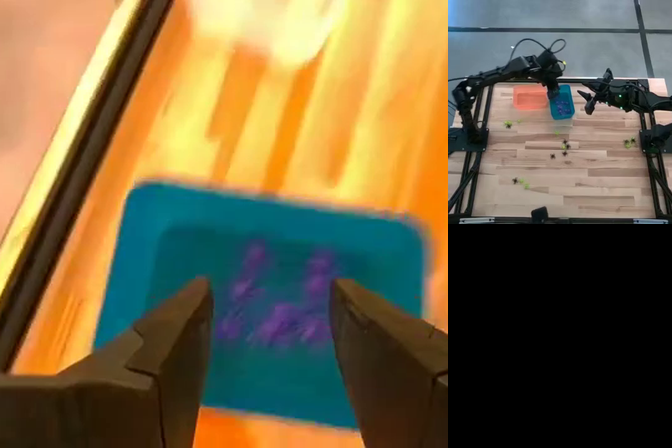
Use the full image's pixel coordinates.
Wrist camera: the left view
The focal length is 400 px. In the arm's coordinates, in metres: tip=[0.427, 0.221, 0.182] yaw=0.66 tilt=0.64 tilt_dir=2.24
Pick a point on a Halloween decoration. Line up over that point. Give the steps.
Halloween decoration: at (278, 321)
Spot straight below the gripper: (255, 329)
Error right in the image ≈ 0.016 m
Error up in the image ≈ 0.006 m
Image right, in the arm's axes = (cos(yaw), sin(yaw)) = (cos(0.66), sin(0.66)) = (0.790, 0.613)
Image up, in the arm's axes = (-sin(yaw), cos(yaw)) = (-0.613, 0.790)
Move = error right × image right + error up × image up = 0.016 × (0.790, 0.613) + 0.006 × (-0.613, 0.790) = (0.009, 0.015) m
New position = tip + move = (0.427, 0.221) + (0.009, 0.015) = (0.436, 0.236) m
Length of the move = √(0.009² + 0.015²) = 0.017 m
Lined up already (within 0.02 m)? 0.017 < 0.02, so yes
